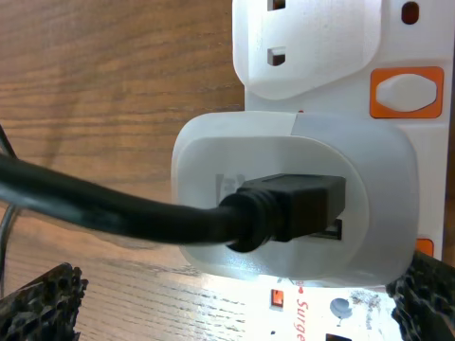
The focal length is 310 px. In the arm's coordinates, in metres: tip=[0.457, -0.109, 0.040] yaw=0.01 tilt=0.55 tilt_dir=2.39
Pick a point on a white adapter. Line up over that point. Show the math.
White adapter: pixel (344, 61)
Going straight down, the gripper lands at: (220, 281)
Error right in the image: about 0.033 m
Error up in the image: about 0.069 m
Image right, in the arm's axes = (cos(yaw), sin(yaw)) = (cos(0.01), sin(0.01)) = (1.000, 0.010)
Image up, in the arm's axes = (-sin(yaw), cos(yaw)) = (-0.010, 1.000)
Move = error right * image right + error up * image up = 0.033 * (1.000, 0.010) + 0.069 * (-0.010, 1.000) = (0.032, 0.069) m
Target = tip + move = (0.457, -0.109) + (0.032, 0.069) = (0.489, -0.040) m
Length of the move = sqrt(0.032^2 + 0.069^2) = 0.076 m
Lined up already (within 0.02 m)? 0.076 >= 0.02, so no
